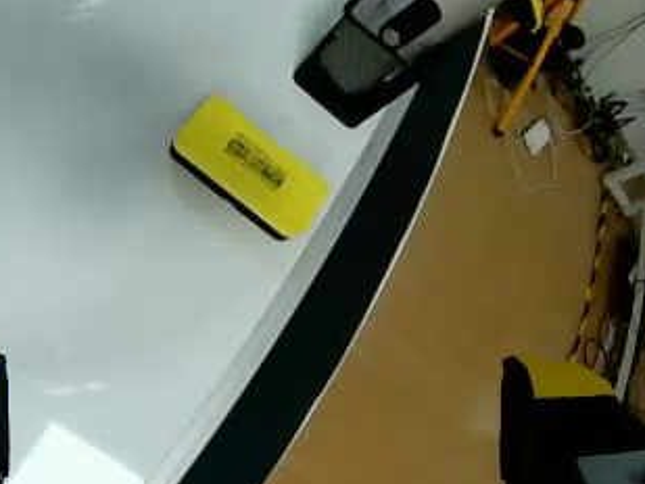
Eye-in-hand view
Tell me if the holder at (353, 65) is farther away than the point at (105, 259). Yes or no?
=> yes
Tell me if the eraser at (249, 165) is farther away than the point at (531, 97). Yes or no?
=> no
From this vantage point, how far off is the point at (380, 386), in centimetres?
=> I'd say 127 cm.
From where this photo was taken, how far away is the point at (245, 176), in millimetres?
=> It's about 290 mm away.
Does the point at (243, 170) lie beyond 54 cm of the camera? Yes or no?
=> no
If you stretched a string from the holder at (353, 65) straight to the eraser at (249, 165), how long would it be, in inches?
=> Just about 4 in.
